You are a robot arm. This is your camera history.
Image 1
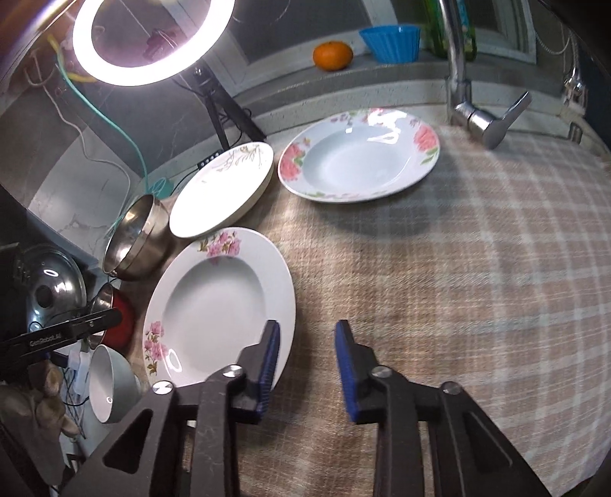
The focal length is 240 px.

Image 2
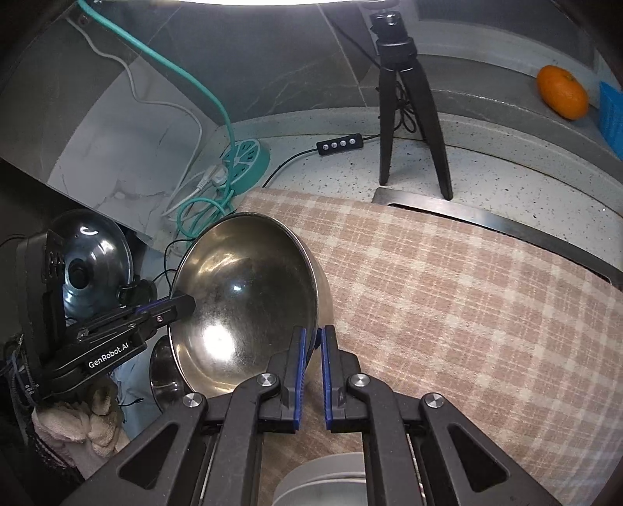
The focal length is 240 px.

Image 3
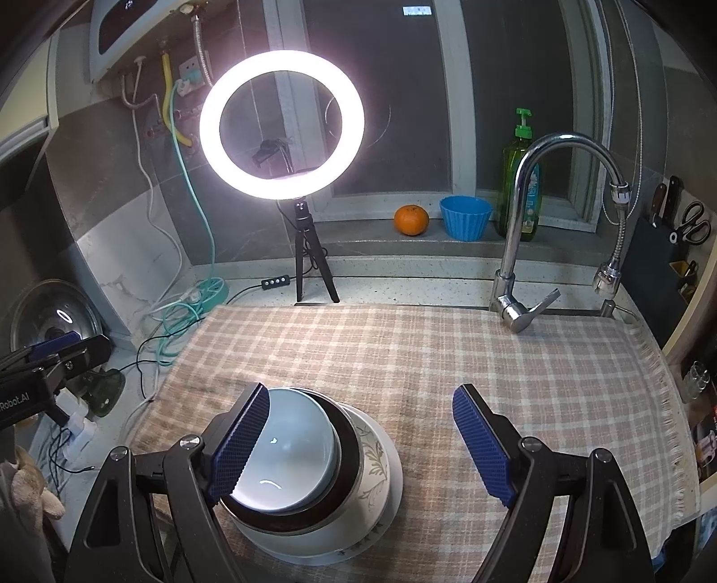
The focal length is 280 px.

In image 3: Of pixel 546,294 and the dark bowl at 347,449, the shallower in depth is the dark bowl at 347,449.
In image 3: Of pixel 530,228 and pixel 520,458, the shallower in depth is pixel 520,458.
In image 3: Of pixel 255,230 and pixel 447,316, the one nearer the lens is pixel 447,316.
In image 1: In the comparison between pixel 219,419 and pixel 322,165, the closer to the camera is pixel 219,419.
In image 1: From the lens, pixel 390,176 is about two hundred twenty-three millimetres away.
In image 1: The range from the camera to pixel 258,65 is three hundred ninety millimetres.
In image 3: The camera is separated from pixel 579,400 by two hundred ninety millimetres.
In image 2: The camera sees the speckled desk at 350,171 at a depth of three hundred sixteen millimetres.
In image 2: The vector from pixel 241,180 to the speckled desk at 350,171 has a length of one hundred eighty-four millimetres.
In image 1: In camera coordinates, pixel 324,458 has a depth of one hundred thirty-three millimetres.
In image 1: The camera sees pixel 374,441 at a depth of one hundred thirty-one millimetres.
